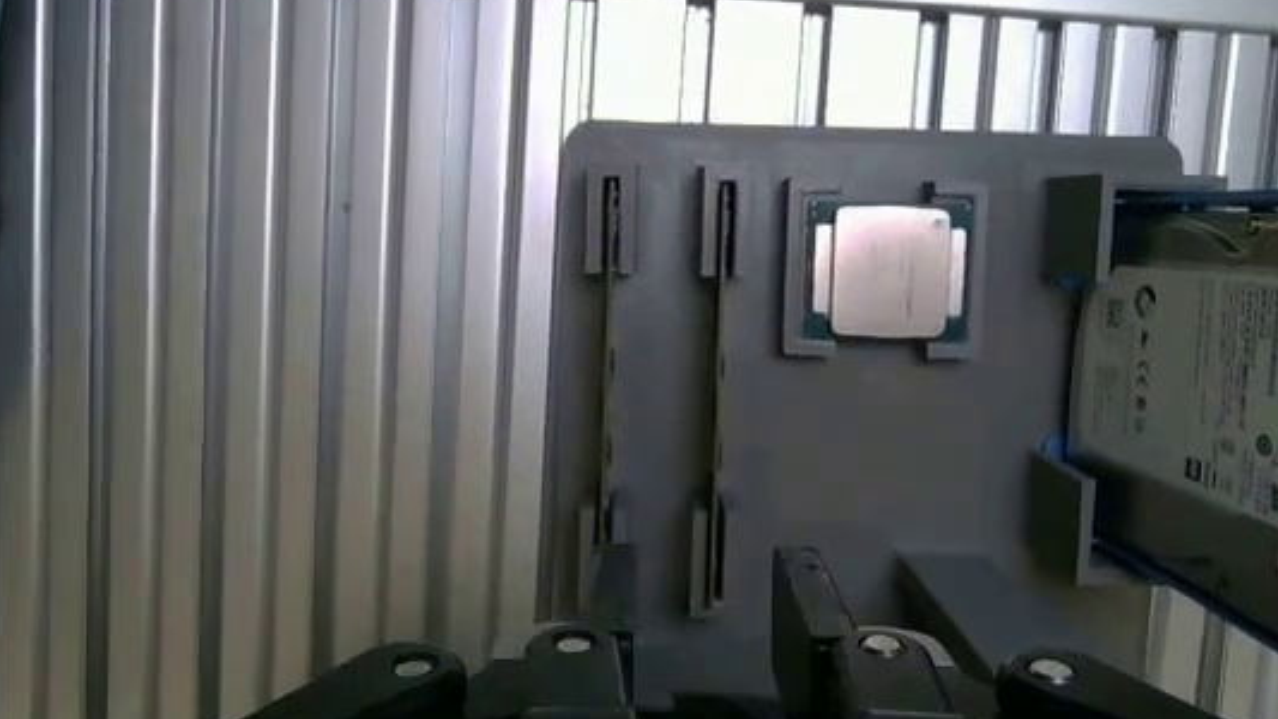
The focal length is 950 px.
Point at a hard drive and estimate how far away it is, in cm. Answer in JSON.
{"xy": [1233, 379], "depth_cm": 23.2}
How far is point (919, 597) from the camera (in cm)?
29.8
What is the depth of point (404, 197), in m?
0.323
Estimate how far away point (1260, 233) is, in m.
0.227
